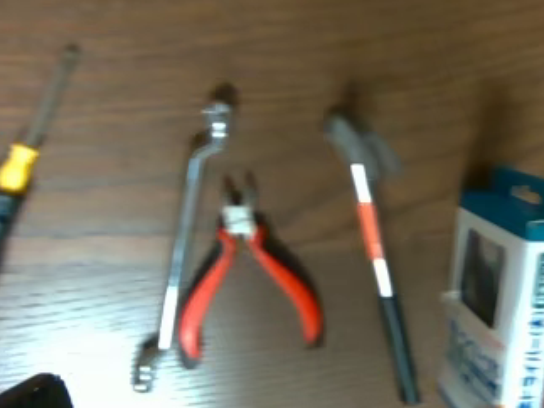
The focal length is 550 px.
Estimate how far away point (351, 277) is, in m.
0.32
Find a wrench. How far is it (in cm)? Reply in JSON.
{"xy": [219, 110], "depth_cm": 27.3}
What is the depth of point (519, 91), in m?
0.31
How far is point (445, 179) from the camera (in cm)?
31.7
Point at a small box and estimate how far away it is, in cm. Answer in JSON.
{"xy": [512, 230], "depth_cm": 26.2}
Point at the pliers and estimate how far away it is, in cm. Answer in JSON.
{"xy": [243, 225], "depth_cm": 29.0}
